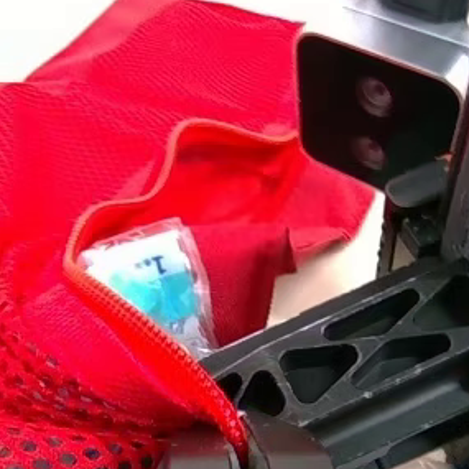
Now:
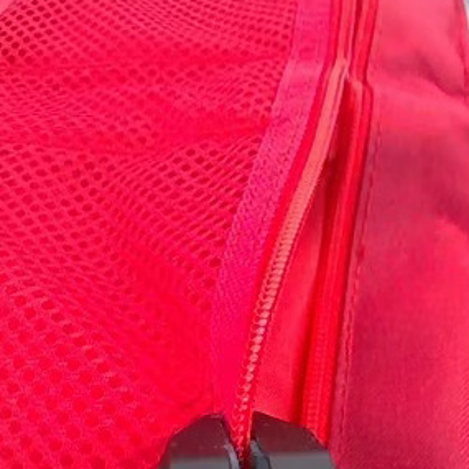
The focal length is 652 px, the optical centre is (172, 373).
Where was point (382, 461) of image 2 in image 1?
out of view
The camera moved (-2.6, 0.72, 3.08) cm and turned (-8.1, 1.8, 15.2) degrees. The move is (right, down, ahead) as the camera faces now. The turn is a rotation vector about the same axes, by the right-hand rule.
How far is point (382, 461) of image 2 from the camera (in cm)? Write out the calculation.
Same point in image 1: out of view, so can't triangulate
Depth by eye ≈ 11.2 cm
